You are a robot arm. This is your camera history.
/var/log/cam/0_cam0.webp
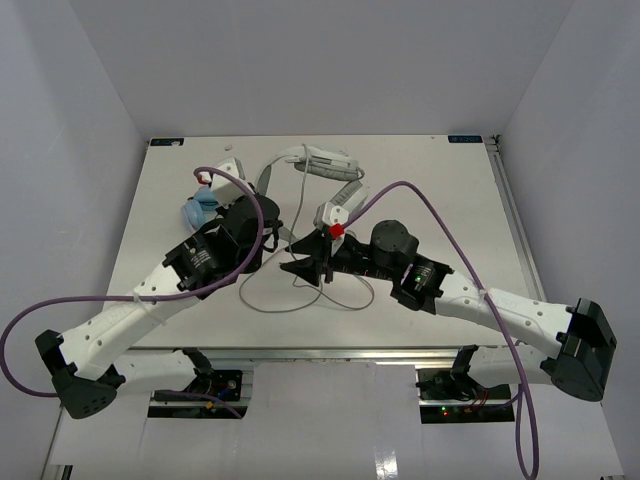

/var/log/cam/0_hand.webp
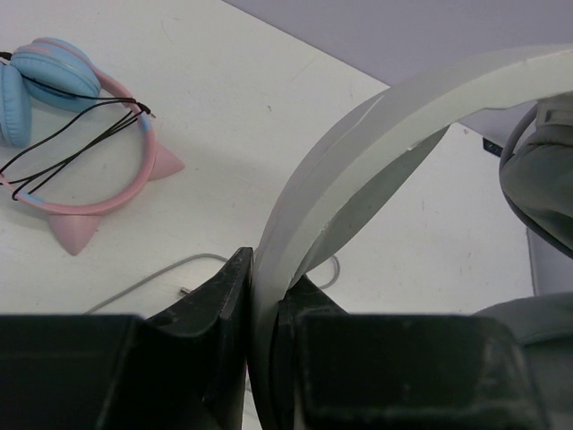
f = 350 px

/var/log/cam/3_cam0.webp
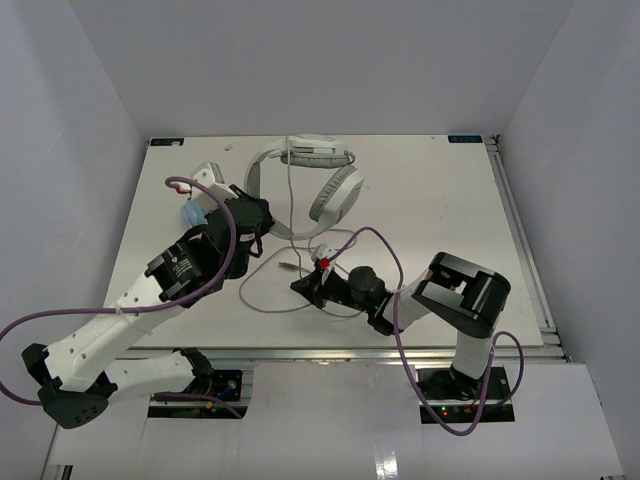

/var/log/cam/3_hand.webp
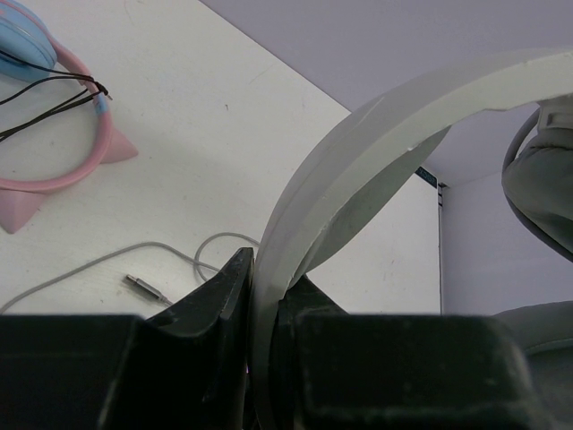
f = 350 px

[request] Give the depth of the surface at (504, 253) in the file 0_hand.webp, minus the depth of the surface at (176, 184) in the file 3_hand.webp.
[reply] 190 mm.
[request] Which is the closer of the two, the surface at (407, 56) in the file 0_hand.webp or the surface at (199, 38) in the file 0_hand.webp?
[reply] The surface at (199, 38) in the file 0_hand.webp.
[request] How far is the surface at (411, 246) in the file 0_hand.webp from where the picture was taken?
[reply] About 587 mm.
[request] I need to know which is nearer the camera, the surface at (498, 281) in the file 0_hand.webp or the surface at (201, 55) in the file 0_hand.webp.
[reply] The surface at (201, 55) in the file 0_hand.webp.
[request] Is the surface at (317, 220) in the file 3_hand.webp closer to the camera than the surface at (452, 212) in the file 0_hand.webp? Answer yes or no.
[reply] Yes.
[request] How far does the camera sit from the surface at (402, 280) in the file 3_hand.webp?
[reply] About 723 mm.
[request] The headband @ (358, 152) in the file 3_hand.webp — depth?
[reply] About 79 mm.
